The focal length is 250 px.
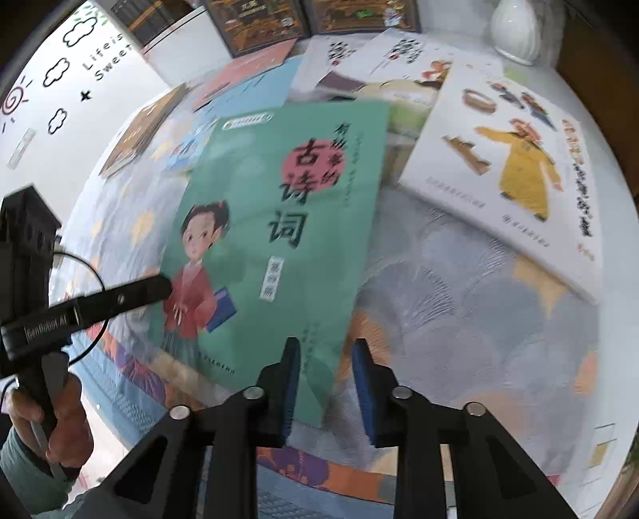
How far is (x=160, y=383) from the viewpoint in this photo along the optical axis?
0.17 metres

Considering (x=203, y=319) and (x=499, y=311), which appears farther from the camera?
(x=203, y=319)

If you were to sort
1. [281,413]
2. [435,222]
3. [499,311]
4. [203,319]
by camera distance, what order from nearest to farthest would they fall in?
[281,413] < [499,311] < [435,222] < [203,319]

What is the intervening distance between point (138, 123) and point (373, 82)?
1.759ft

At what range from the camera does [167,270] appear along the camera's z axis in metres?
0.19

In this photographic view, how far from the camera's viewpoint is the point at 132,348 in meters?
0.19

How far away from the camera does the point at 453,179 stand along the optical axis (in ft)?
0.42

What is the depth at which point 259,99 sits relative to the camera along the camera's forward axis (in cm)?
21.4

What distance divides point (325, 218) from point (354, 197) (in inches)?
0.88

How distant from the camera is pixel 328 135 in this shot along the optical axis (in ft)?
0.53

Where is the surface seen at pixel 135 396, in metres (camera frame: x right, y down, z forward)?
(-0.185, 0.113, 0.171)

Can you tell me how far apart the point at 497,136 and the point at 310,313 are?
0.628ft

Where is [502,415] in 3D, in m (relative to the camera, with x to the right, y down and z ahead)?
(0.105, 0.077, 0.099)

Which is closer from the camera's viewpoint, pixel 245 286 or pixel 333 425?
pixel 333 425

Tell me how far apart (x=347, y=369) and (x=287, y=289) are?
0.06m

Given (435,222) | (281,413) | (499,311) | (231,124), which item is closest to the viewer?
(281,413)

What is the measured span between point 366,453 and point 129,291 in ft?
0.60

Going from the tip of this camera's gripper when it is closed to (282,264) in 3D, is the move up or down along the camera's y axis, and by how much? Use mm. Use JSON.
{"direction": "up", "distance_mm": 47}

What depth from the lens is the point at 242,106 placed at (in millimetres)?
223

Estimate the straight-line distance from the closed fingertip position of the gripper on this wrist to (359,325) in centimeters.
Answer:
2.4

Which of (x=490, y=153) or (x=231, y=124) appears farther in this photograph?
(x=231, y=124)

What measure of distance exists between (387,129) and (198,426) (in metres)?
0.20

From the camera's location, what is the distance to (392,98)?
0.15 meters

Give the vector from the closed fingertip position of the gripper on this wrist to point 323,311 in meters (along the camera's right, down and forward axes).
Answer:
(-0.001, -0.019, 0.011)

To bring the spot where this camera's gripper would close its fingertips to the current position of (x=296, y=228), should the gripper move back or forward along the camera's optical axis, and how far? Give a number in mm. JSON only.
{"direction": "forward", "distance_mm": 25}

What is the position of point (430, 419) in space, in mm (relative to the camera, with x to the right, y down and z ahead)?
(33, 42, 62)

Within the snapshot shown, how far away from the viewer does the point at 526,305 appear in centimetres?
11.3
